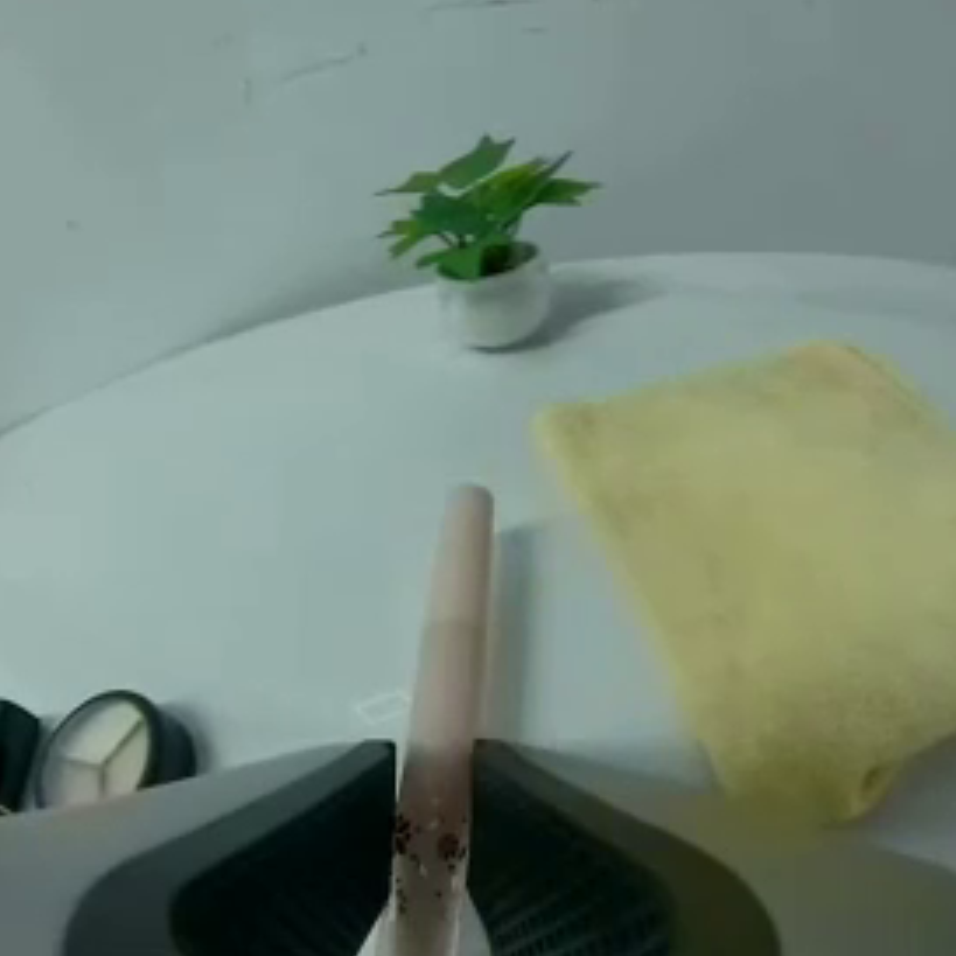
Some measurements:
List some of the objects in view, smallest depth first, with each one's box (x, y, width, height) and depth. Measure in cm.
round compact powder: [35, 690, 158, 119]; 13.4 cm
potted green plant: [378, 137, 221, 213]; 22.6 cm

